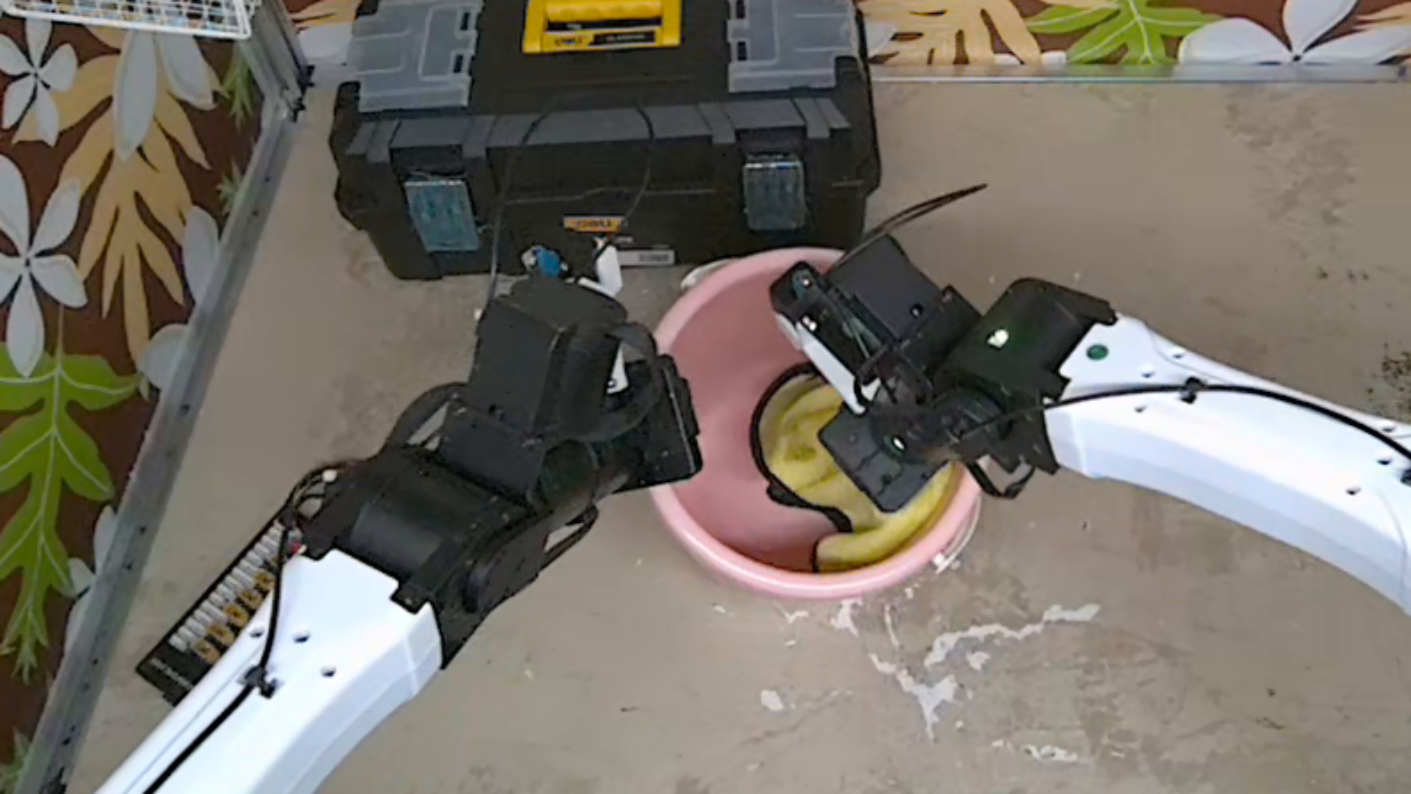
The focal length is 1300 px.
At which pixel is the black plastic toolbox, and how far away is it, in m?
(572, 111), 0.966 m
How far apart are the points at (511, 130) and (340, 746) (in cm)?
52.6
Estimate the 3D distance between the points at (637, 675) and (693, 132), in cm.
38.2
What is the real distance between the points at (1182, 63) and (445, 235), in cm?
70.9
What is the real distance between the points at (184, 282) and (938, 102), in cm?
67.5
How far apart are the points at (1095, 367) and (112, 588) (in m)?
0.784
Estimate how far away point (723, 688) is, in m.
0.878
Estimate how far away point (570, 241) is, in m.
1.046
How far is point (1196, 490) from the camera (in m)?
0.559
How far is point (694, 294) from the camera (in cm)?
80.9
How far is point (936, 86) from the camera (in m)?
1.239
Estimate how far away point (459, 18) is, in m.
1.020
